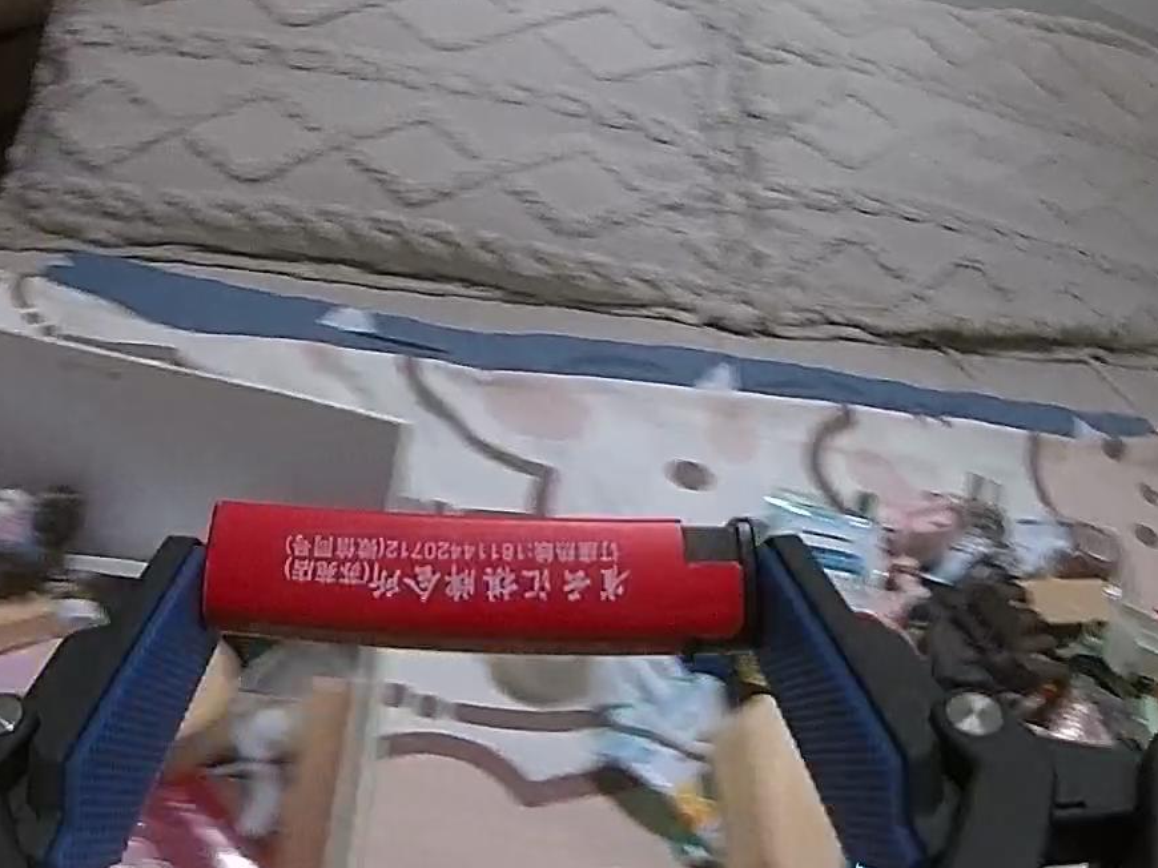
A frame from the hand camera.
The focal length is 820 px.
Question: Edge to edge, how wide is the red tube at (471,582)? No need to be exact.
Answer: 2 cm, roughly.

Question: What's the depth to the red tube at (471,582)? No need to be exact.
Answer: I'd estimate 10 cm.

